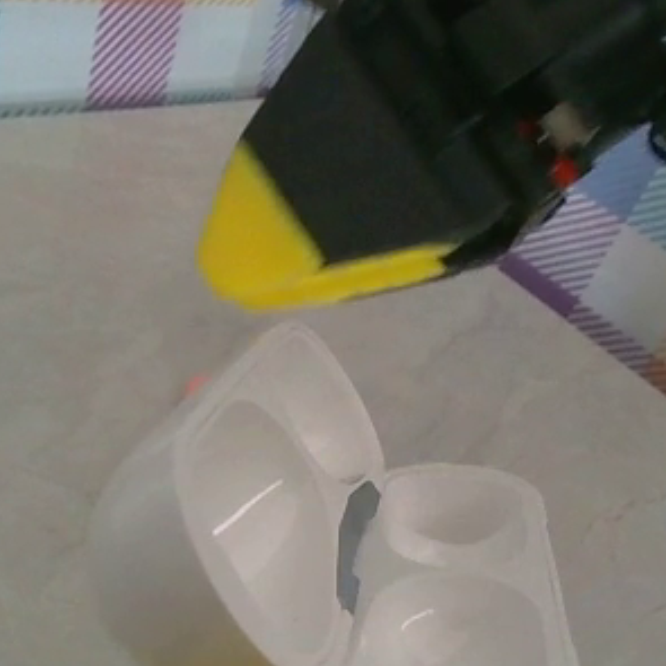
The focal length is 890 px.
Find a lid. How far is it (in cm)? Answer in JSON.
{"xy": [269, 621], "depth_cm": 6.0}
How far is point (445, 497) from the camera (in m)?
0.094
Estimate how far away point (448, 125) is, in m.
0.207
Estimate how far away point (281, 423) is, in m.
0.082
